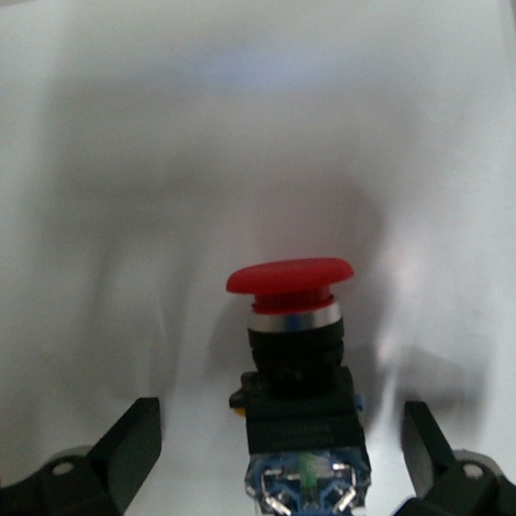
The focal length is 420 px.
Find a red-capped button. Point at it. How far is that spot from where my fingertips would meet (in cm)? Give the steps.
Where the fingertips would meet: at (286, 411), depth ≈ 16.4 cm
Red-capped button: at (290, 285), depth ≈ 12.1 cm
Forward = object depth − fingertip depth = 12.1 − 16.4 = -4.3 cm
Right of the fingertips ≈ 0.4 cm
Down from the fingertips ≈ -5.2 cm
Total distance = √(forward² + right² + down²) = √((-4.3)² + 0.4² + (-5.2)²) = 6.8 cm
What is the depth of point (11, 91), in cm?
15.5
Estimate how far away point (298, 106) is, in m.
0.155
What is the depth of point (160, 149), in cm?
15.5
